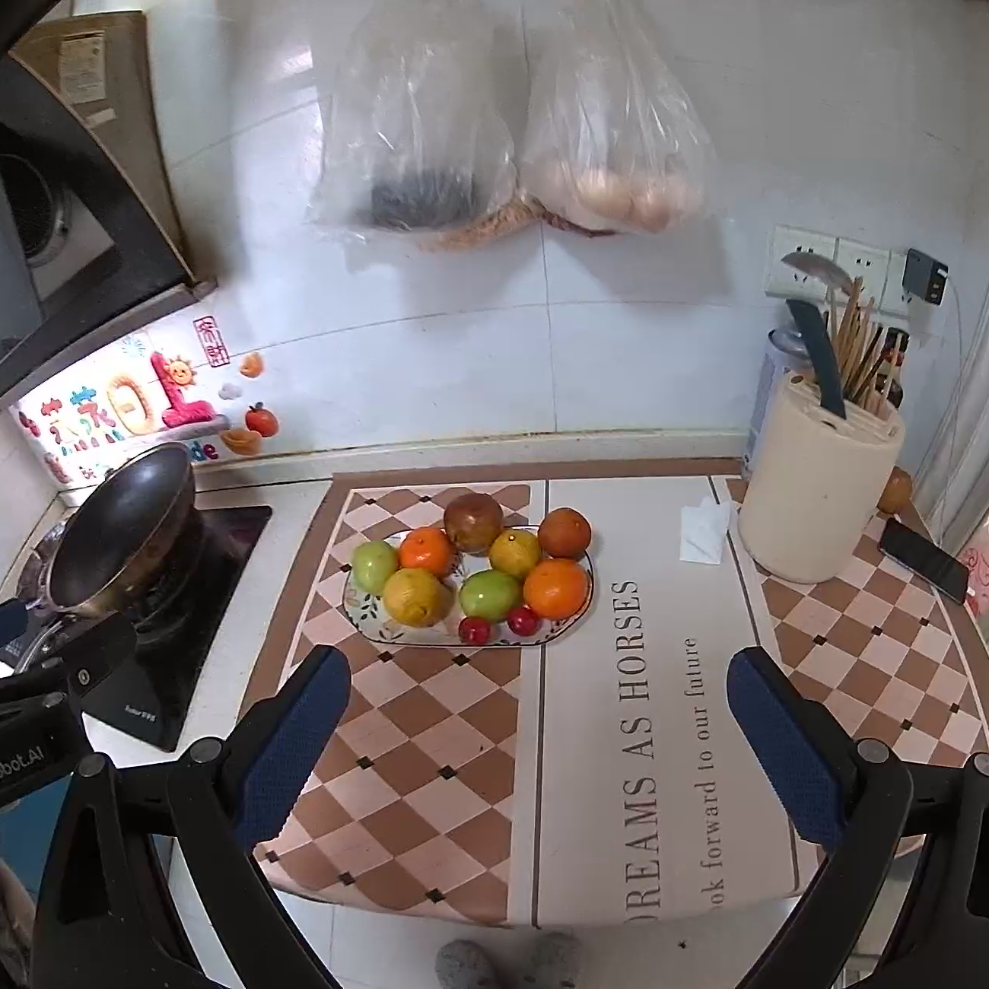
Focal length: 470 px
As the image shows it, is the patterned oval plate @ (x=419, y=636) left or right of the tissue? left
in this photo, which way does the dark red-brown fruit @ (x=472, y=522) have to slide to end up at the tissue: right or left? right
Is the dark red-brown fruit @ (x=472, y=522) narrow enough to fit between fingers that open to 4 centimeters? no
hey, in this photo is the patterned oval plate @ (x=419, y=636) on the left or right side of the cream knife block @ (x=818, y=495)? left
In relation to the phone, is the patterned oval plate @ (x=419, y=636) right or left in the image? left
